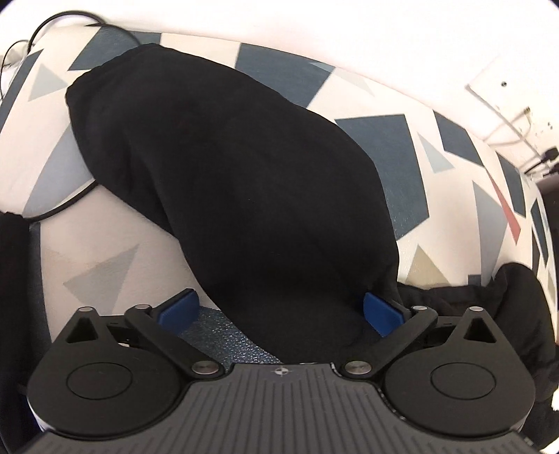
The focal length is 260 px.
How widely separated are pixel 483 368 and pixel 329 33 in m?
0.298

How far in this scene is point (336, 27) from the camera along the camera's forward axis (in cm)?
20.5

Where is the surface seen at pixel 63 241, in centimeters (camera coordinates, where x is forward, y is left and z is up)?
(14.3, 16.1, -0.8)

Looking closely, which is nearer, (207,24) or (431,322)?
(431,322)

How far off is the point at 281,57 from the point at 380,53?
4.47 inches

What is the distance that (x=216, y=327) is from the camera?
151 millimetres

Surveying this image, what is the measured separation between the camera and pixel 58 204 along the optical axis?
14.8cm

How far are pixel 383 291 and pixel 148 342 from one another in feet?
0.466

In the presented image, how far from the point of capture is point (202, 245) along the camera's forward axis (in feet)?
0.484

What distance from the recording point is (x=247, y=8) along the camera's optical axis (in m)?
0.189

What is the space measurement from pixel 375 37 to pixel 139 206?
278 mm

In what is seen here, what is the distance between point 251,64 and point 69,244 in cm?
21.9

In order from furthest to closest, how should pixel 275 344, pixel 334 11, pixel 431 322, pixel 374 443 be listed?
pixel 334 11
pixel 275 344
pixel 431 322
pixel 374 443

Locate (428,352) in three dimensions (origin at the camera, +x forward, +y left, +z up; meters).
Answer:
(0.061, -0.043, -0.035)

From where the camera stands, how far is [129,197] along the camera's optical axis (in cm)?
15.5

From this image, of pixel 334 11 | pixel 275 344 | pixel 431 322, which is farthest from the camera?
pixel 334 11

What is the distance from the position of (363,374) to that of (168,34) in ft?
1.060

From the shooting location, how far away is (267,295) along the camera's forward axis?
0.148 metres

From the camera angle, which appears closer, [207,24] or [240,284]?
[240,284]

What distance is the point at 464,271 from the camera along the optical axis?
0.214 meters

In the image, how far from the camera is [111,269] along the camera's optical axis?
150 mm

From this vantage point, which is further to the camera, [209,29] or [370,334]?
[209,29]

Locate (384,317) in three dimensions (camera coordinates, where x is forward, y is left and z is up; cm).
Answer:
(11.3, -4.9, -4.2)
